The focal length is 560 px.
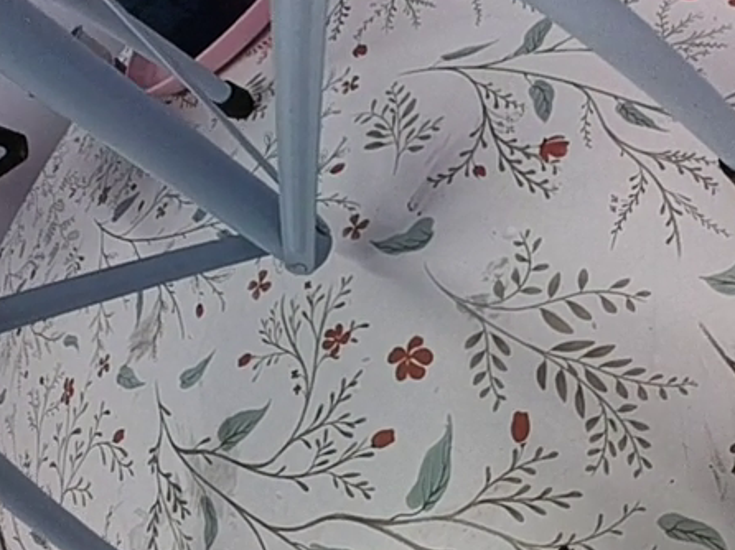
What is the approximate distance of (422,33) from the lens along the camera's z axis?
10.68 inches

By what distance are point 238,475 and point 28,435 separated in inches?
9.07

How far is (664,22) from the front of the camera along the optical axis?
191mm

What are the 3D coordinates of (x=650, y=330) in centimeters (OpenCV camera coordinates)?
(8.3, 1.6, 15.1)

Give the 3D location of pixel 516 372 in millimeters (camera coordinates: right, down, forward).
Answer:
(47, 31, 170)

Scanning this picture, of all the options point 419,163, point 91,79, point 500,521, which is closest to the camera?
point 91,79

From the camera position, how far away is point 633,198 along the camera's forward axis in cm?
17.1

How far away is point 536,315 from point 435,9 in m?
0.185

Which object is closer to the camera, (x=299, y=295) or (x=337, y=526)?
(x=337, y=526)

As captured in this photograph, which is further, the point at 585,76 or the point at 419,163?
the point at 419,163

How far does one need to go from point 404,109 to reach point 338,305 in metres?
0.097

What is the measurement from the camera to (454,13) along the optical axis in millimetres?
264

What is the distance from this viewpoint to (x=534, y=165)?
0.199 metres

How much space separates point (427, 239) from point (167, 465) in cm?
15.9

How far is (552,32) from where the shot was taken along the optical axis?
0.222 m

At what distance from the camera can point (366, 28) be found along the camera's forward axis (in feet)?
0.990

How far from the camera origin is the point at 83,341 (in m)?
0.340

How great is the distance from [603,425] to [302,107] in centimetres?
11.8

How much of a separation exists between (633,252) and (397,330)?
0.285ft

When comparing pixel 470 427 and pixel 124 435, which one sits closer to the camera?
pixel 470 427

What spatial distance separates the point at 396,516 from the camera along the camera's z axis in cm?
17.2

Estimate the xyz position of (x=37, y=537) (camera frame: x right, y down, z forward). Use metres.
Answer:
(-0.216, 0.165, 0.292)

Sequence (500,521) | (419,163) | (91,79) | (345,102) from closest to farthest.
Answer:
1. (91,79)
2. (500,521)
3. (419,163)
4. (345,102)
